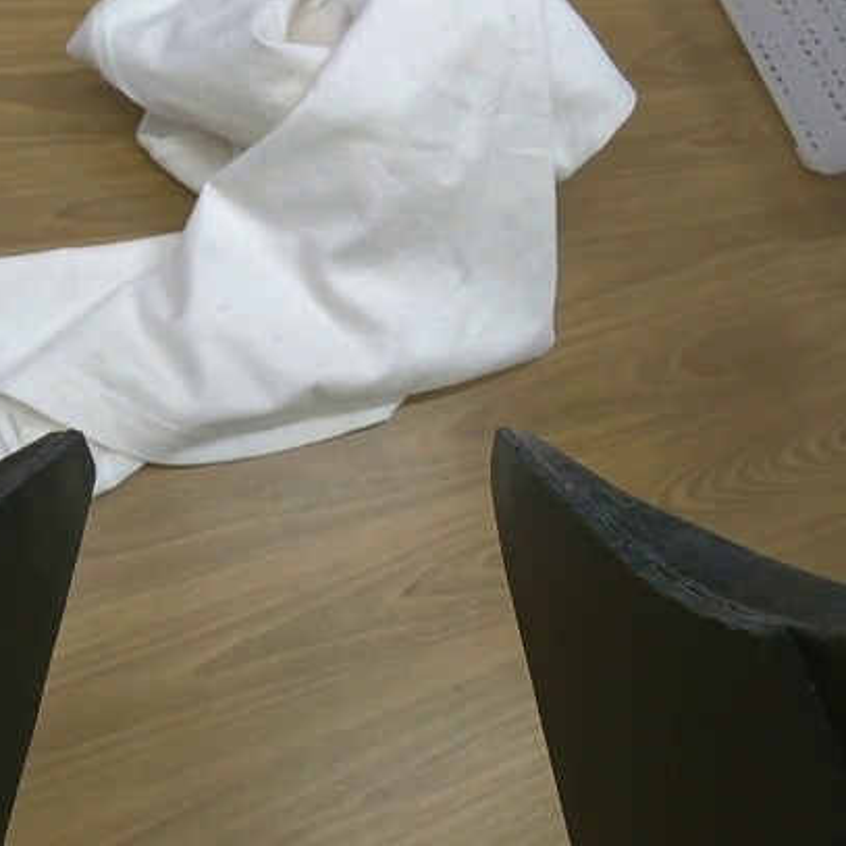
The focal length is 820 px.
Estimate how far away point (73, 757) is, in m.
0.308
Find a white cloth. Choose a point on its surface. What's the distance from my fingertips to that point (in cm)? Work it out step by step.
Where the fingertips would meet: at (289, 447), depth ≈ 14.9 cm
White cloth: at (373, 144), depth ≈ 34.1 cm
Forward = object depth - fingertip depth = 34.1 - 14.9 = 19.2 cm
Right of the fingertips ≈ 2.7 cm
Down from the fingertips ≈ -10.6 cm
Distance = sqrt(forward^2 + right^2 + down^2) = sqrt(19.2^2 + 2.7^2 + (-10.6)^2) = 22.1 cm
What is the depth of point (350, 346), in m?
0.363
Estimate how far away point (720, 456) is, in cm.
45.5
